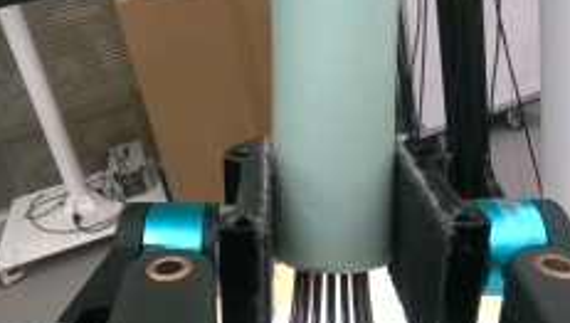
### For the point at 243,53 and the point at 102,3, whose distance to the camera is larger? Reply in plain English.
Of the point at 243,53 and the point at 102,3, the camera is farther from the point at 102,3.

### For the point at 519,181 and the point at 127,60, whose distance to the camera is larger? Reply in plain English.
Of the point at 519,181 and the point at 127,60, the camera is farther from the point at 127,60.

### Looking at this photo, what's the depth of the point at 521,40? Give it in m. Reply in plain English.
The z-distance from the camera to the point at 521,40 is 2.14m.

